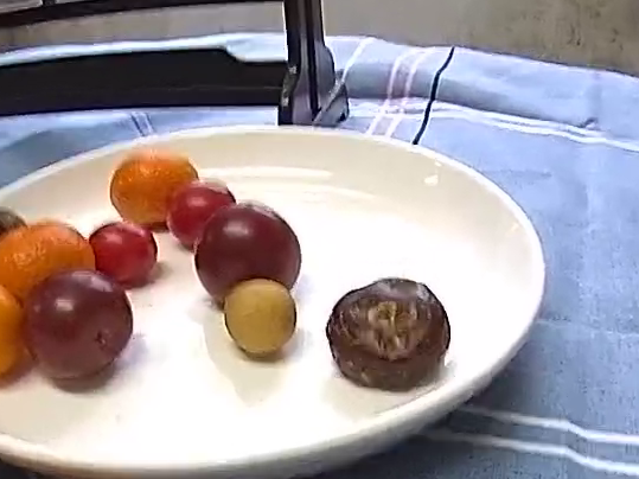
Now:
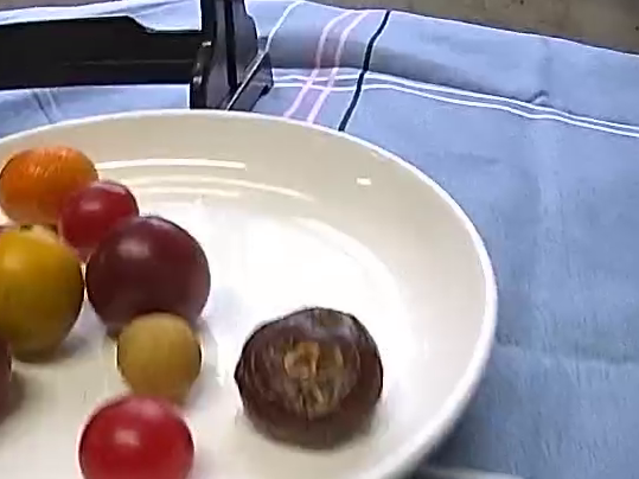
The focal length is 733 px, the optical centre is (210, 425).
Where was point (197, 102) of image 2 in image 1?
[285, 121]
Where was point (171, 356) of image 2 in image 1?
[272, 310]
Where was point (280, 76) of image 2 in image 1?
[355, 106]
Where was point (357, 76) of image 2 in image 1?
[425, 105]
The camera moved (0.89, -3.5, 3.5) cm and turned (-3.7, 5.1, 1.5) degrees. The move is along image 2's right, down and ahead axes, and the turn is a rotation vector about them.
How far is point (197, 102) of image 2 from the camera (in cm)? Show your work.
Same point in image 1: (285, 121)
Lens distortion: too large to triangulate
Depth by eye ≈ 32.6 cm
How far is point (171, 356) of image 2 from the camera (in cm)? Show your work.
Same point in image 1: (272, 310)
Lens distortion: small
Without the rotation = (272, 310) rotated by (3.7, -5.1, -1.5) degrees = (203, 261)
Shift in y = 261 - 356 = -95 px
Pixels from centre = 261 - 425 = -164 px
Depth = (focal length · move down - pixels from centre · move ahead) / shift = (733 · (-3.5) - (-164) · 3.5) / (-95) = (-2565.5 - (-574)) / (-95) = -1991.5 / (-95) = 21.0 cm
